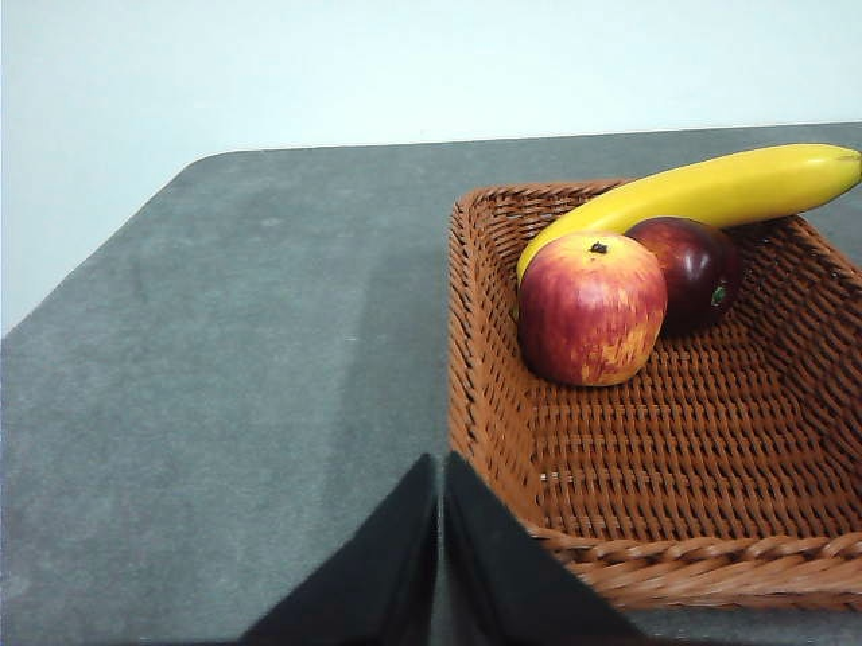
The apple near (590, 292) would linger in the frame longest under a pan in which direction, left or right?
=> right
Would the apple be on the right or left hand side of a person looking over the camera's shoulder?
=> right
